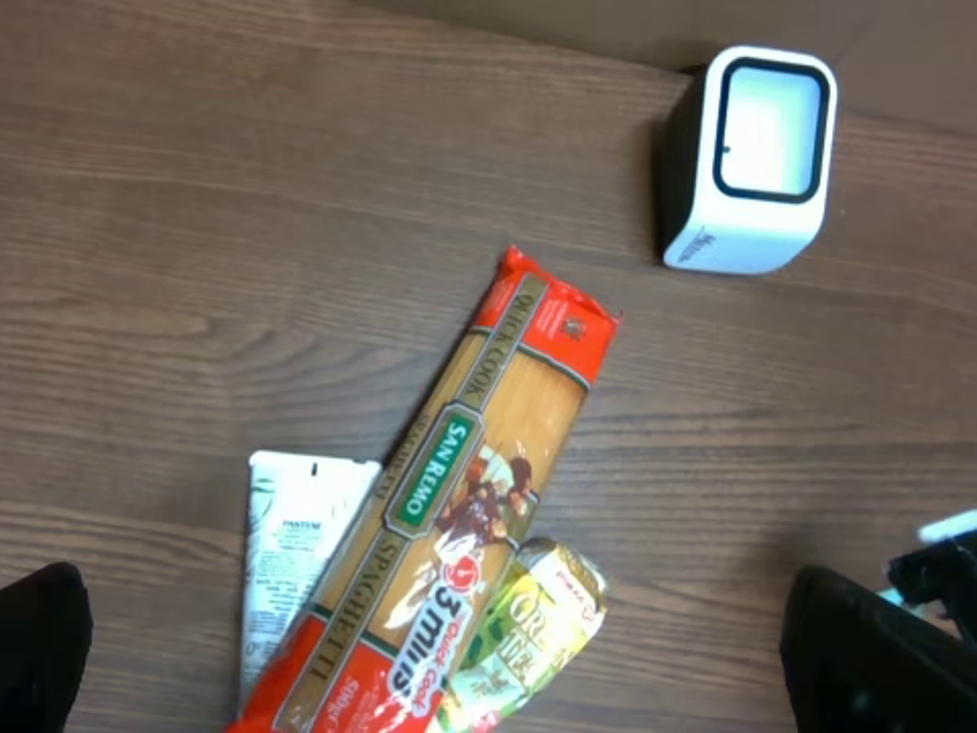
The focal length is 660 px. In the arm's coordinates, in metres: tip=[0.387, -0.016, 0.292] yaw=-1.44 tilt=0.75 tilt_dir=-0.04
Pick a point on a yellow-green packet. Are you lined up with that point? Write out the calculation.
Yellow-green packet: pixel (542, 617)
Spot straight below the gripper: (344, 569)
Gap right in the image ≈ 0.103 m
Gap up in the image ≈ -0.024 m
Image right, in the arm's axes = (cos(yaw), sin(yaw)) = (cos(-1.44), sin(-1.44)) = (0.130, -0.991)
Image up, in the arm's axes = (-sin(yaw), cos(yaw)) = (0.991, 0.130)
Move = gap right × image right + gap up × image up = 0.103 × (0.130, -0.991) + (-0.024) × (0.991, 0.130) = (-0.010, -0.105) m
Target = tip + move = (0.387, -0.016) + (-0.010, -0.105) = (0.377, -0.121) m
Distance to move = √((-0.010)² + (-0.105)²) = 0.105 m
Lined up (within 0.02 m)? 0.105 ≥ 0.02, so no
